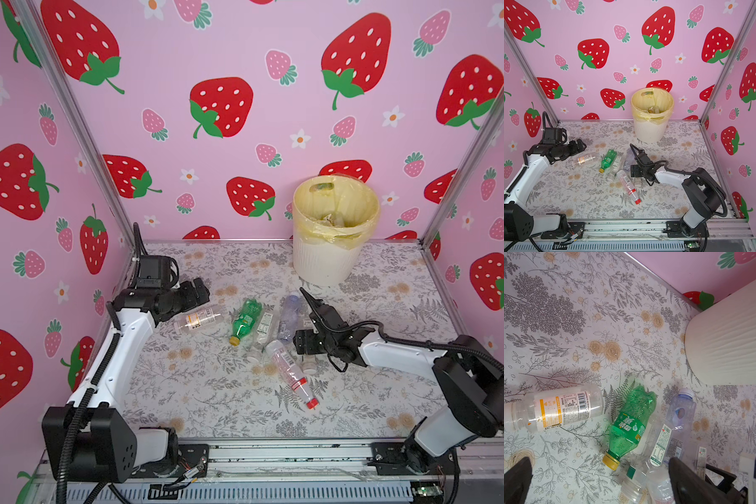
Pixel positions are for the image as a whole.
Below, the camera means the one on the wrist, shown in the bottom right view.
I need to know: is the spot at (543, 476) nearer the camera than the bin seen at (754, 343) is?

Yes

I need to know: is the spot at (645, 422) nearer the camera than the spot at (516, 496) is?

No

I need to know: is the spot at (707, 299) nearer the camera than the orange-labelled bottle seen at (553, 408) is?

No

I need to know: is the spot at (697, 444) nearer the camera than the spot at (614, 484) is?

No

